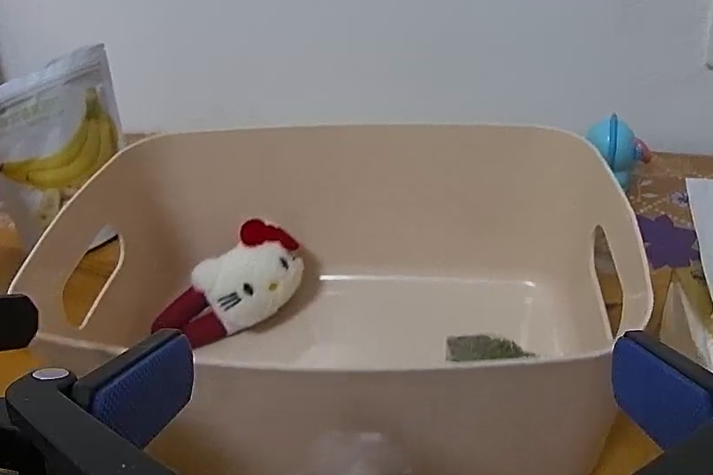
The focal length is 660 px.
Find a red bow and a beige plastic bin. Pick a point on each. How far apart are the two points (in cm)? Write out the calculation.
Red bow: at (259, 233), depth ≈ 40.7 cm
Beige plastic bin: at (328, 400), depth ≈ 23.5 cm
Gap in the image plane ≈ 8.2 cm
Depth gap = 40.7 - 23.5 = 17.2 cm
Distance = sqrt(gap in the image plane^2 + depth gap^2) = sqrt(8.2^2 + 17.2^2) = 19.1 cm
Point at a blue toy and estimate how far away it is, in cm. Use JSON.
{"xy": [620, 142], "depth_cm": 51.1}
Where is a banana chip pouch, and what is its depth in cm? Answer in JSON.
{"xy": [52, 138], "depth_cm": 45.4}
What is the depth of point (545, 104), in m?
0.609
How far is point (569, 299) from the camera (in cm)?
39.5
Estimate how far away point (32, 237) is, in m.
0.465
